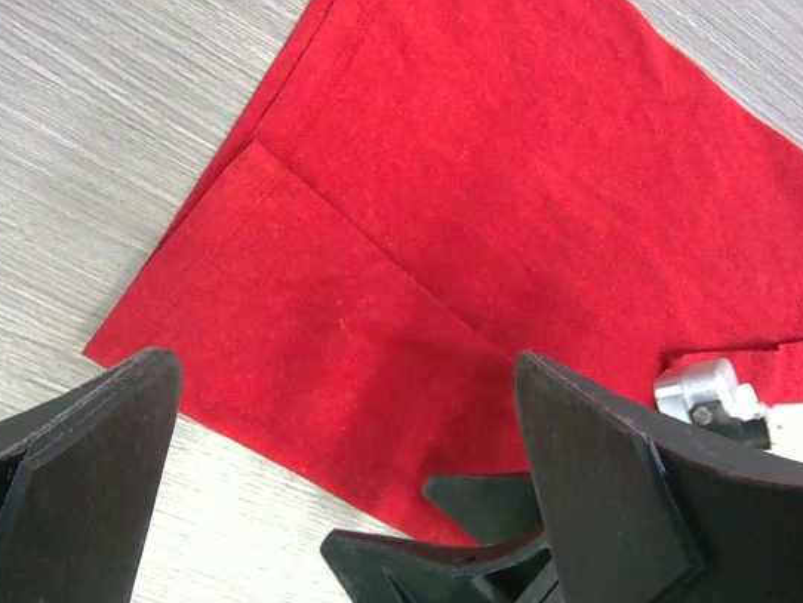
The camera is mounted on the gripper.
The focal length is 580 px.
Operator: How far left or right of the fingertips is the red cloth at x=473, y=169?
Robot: Right 0.075 m.
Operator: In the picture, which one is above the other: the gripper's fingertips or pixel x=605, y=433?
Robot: The gripper's fingertips.
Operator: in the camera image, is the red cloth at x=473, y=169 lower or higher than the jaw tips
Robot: Higher.
